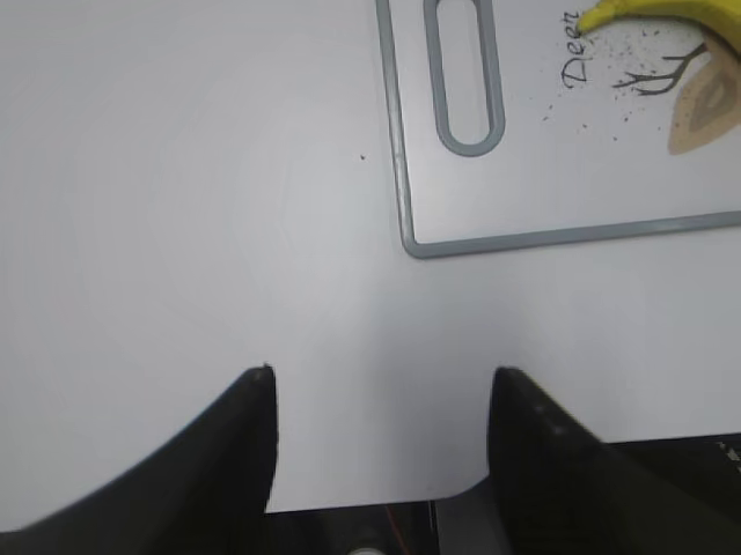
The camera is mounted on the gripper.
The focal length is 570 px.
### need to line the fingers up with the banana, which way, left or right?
The answer is right.

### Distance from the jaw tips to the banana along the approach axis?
About 24.4 cm.

